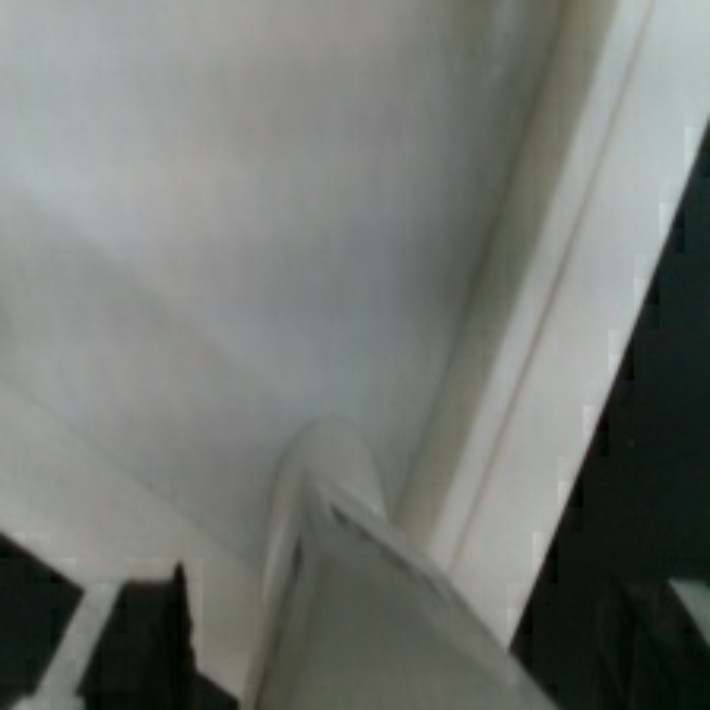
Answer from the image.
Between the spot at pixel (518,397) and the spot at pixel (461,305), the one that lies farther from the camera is the spot at pixel (461,305).
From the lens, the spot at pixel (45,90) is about 4.8 inches away.
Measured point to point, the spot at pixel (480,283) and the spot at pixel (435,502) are 1.5 inches apart.
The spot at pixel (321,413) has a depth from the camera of 5.7 inches.
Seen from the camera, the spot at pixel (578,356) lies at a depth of 4.8 inches.
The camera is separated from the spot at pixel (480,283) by 5.6 inches.
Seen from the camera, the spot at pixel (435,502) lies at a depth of 5.1 inches.
